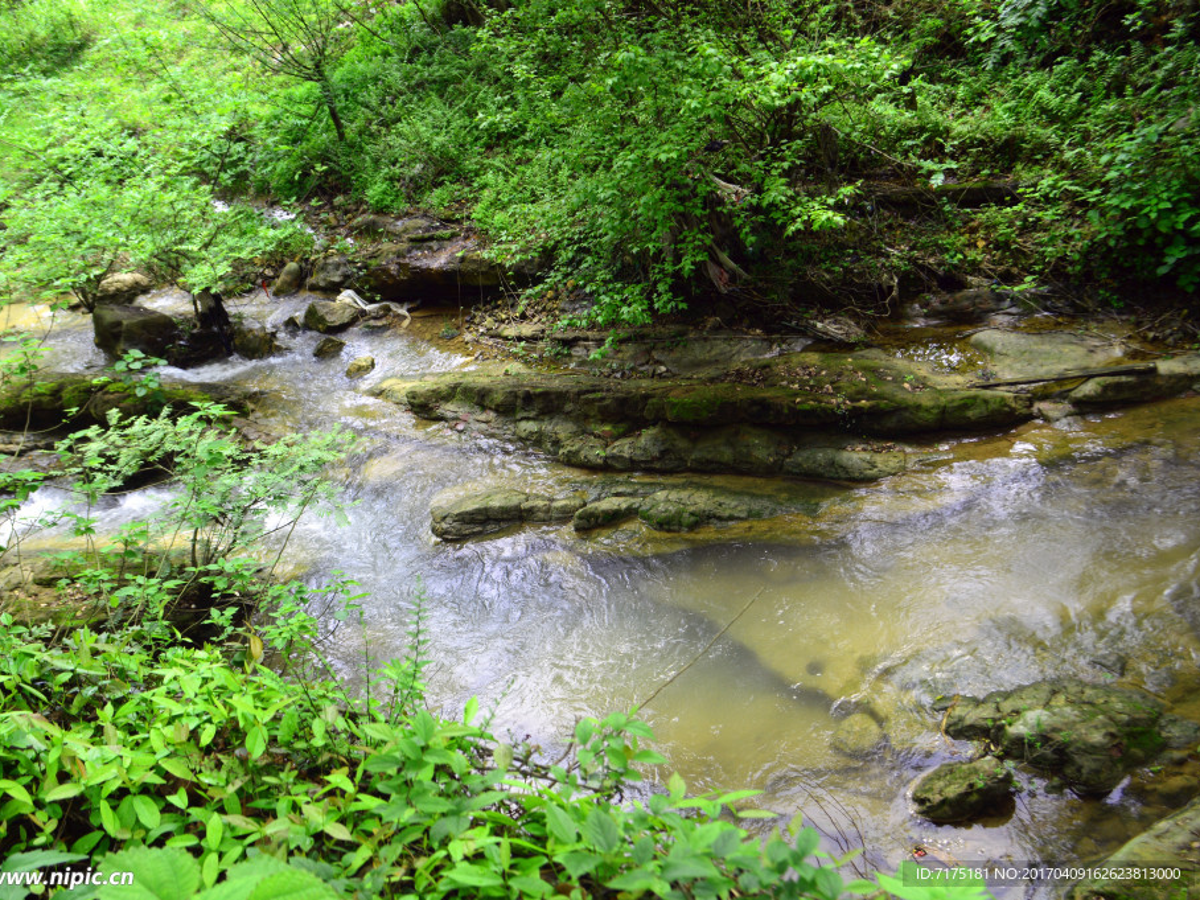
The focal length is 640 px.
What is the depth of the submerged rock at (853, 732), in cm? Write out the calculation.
Endpoints: (870, 715), (844, 754)
Physical span ≈ 30.4 cm
Span in pixels = √((870 - 844)² + (754 - 715)²) = 47 px
Distance from the camera = focal length · physical span / span in pixels = 640 · 30.4 / 47 = 414.0 cm
